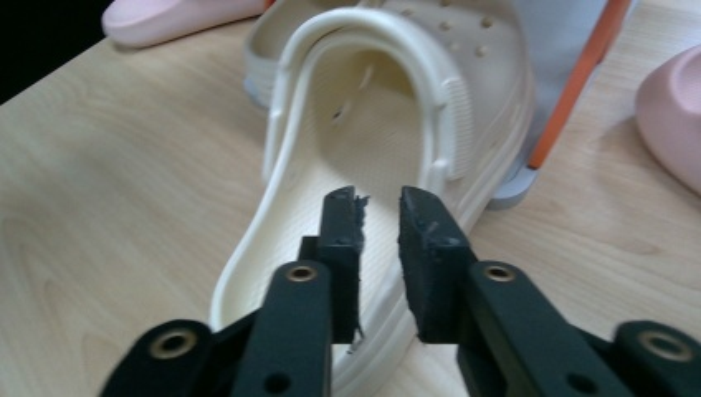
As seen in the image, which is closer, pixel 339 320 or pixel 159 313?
pixel 339 320

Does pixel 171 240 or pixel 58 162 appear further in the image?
pixel 58 162

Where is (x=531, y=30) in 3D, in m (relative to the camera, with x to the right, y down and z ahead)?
(0.145, -0.134, 0.285)

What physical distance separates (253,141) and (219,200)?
5.6 centimetres

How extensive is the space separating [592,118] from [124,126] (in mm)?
374

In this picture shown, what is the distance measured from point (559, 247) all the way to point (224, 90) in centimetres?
29.1

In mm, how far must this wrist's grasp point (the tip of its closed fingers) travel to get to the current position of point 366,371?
75

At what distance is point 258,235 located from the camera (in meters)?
0.192

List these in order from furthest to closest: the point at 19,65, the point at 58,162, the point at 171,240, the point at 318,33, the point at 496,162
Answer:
the point at 19,65 > the point at 58,162 > the point at 171,240 > the point at 496,162 > the point at 318,33

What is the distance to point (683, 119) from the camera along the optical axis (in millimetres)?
186

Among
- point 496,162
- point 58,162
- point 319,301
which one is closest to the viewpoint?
point 319,301

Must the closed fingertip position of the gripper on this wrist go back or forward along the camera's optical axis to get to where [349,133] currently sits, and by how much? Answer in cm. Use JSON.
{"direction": "forward", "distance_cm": 9.1}

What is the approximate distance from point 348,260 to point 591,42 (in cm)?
18.1

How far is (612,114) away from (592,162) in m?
0.045

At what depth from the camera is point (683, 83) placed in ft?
0.636

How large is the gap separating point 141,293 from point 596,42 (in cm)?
29.0

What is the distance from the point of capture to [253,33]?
9.93 inches

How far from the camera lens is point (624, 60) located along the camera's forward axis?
26.1cm

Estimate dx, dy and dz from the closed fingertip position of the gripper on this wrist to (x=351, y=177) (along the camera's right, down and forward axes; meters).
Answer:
(-0.008, -0.018, 0.091)

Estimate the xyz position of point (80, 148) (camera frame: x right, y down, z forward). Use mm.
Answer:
(-239, -44, 316)

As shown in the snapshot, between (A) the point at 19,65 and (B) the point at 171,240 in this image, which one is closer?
(B) the point at 171,240

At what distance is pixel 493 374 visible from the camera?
0.065 m

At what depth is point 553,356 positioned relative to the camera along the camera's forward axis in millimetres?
51

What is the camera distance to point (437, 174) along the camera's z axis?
13.4 cm

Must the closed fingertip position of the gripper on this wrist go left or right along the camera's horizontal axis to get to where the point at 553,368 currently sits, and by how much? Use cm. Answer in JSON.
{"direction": "right", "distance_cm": 1.9}

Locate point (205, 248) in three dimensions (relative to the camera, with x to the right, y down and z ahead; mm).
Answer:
(-93, 33, 233)

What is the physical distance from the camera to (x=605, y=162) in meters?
0.217
